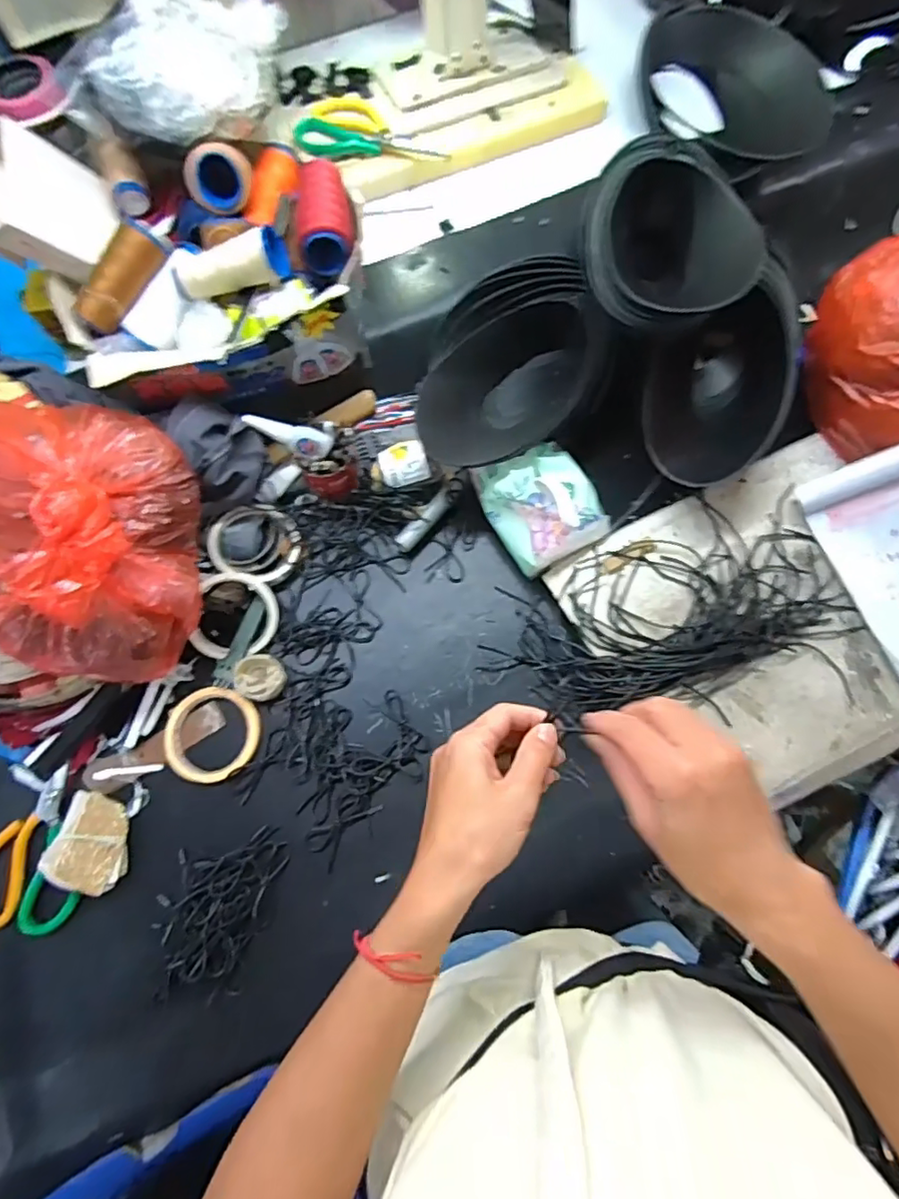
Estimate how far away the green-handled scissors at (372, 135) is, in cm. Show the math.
Edges: (304, 154), (448, 153)
Real span across the view ≈ 17.5 cm
Span in pixels = √((448 − 304)² + (154 − 153)²) = 144 px
Focal length ≈ 580 px
Distance from the camera = focal length × real span / span in pixels = 580 × 17.5 / 144 = 70.5 cm
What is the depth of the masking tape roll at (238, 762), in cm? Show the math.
Edges: (162, 733), (262, 733)
Real span across the view ≈ 10.2 cm
Span in pixels = 262 − 162 = 100 px
Distance from the camera = focal length × real span / span in pixels = 580 × 10.2 / 100 = 59.2 cm
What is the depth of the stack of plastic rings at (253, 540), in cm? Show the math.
Edges: (205, 545), (302, 545)
Real span across the view ≈ 10.7 cm
Span in pixels = 302 − 205 = 97 px
Distance from the camera = focal length × real span / span in pixels = 580 × 10.7 / 97 = 64.0 cm
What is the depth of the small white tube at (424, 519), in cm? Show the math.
Edges: (450, 495), (398, 550)
Real span across the view ≈ 8.4 cm
Span in pixels = √((450 − 398)² + (550 − 495)²) = 76 px
Distance from the camera = focal length × real span / span in pixels = 580 × 8.4 / 76 = 64.1 cm
